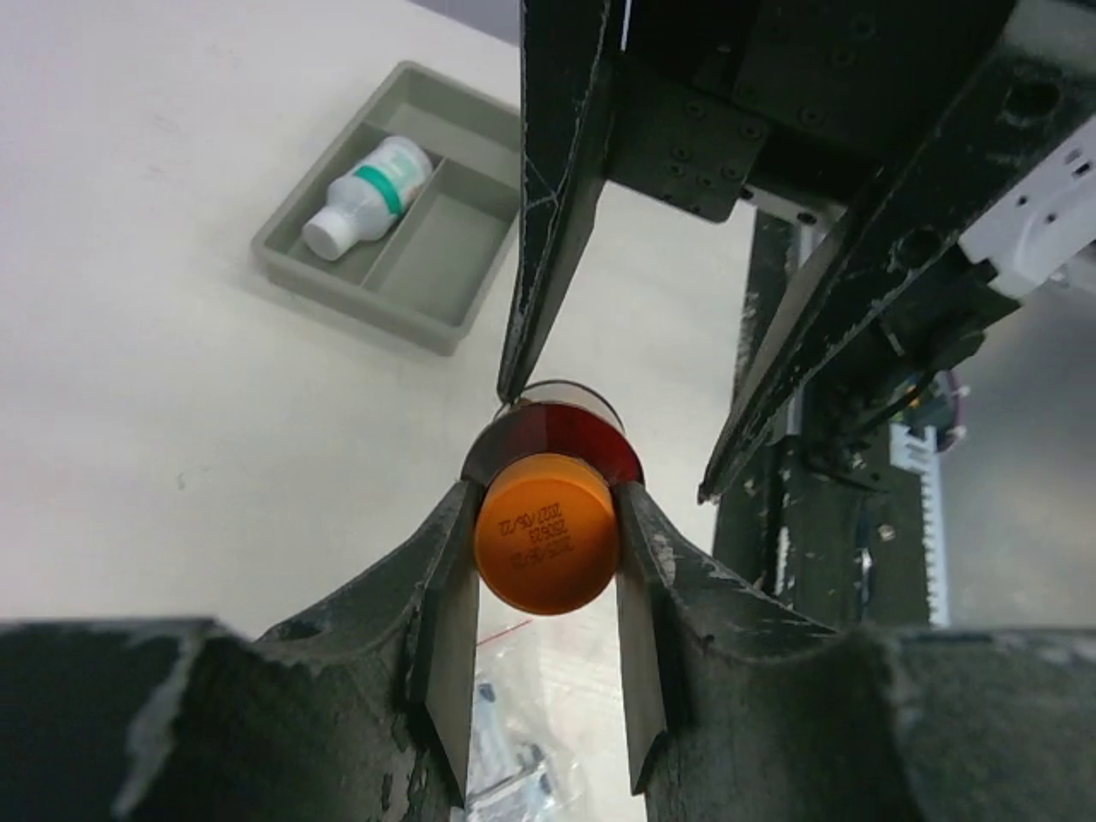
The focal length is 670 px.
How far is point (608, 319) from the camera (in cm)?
49.9
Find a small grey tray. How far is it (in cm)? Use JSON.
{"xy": [416, 283], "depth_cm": 46.3}
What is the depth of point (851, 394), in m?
0.503
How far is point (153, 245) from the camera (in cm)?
42.2
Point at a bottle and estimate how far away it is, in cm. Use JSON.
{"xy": [379, 189], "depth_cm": 43.9}
